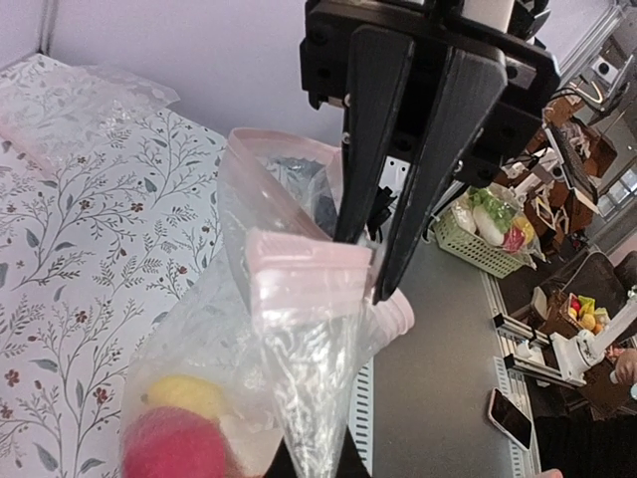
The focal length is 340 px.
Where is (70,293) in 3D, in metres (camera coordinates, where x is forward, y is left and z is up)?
(0.306, 0.273, -0.066)

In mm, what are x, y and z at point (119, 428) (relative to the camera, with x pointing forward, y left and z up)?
(252, 188, -187)

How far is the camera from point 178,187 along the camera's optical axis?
0.492m

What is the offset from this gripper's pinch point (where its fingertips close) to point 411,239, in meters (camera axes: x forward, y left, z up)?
(-0.006, -0.025, 0.050)

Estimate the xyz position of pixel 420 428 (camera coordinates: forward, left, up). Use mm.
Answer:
(423, -153, -283)

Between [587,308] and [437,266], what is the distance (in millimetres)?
970

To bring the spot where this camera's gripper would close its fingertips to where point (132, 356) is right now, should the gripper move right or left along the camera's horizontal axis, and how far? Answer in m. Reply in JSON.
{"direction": "left", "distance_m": 0.191}

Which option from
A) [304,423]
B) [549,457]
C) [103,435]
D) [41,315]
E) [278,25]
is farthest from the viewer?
[549,457]

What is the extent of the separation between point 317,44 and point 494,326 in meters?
0.772

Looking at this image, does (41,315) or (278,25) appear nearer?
(41,315)

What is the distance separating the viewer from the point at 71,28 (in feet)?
1.723

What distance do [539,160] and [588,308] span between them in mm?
885

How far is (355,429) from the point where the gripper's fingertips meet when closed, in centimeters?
34.9

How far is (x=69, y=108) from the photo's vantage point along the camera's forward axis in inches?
18.21

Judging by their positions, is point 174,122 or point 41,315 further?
point 174,122

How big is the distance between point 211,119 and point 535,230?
3.741 metres

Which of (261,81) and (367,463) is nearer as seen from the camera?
(367,463)

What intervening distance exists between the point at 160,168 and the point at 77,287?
0.245 m

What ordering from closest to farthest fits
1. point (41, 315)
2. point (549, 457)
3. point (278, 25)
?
point (41, 315), point (278, 25), point (549, 457)

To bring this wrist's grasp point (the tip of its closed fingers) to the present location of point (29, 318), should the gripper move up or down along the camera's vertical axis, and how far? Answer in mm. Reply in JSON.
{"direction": "down", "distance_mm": 36}

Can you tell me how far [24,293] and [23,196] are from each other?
5.74 inches

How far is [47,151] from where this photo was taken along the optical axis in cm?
38.7

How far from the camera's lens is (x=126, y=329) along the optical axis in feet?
1.054

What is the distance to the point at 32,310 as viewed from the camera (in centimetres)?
26.9

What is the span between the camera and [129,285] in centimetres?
35.5

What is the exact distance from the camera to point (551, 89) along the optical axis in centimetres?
9.8

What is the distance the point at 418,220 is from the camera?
88 mm
